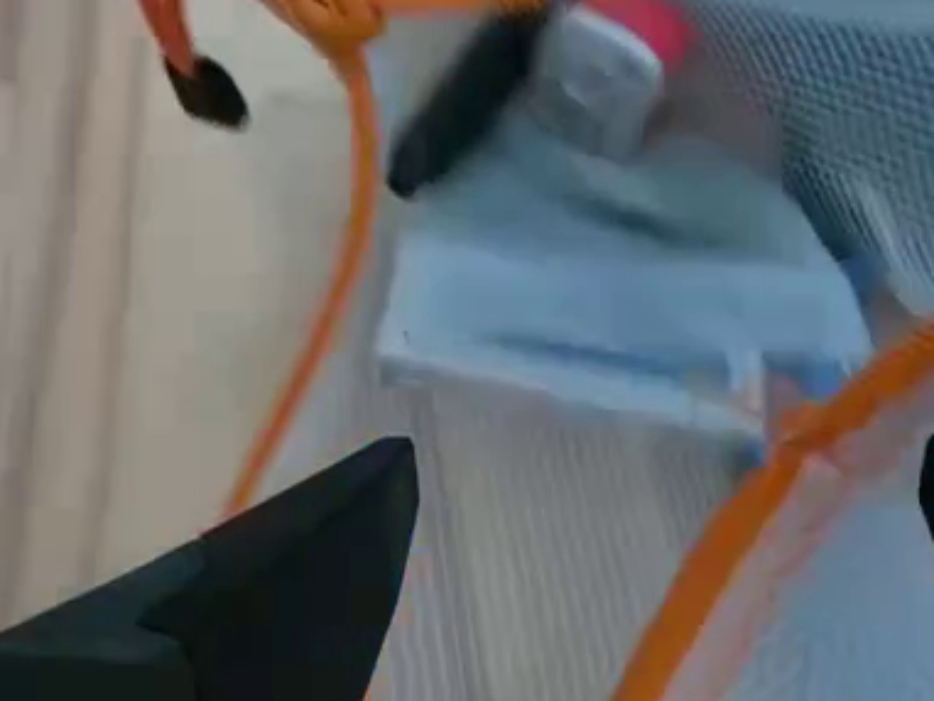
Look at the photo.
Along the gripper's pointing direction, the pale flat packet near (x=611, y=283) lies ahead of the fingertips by 0.104 m.
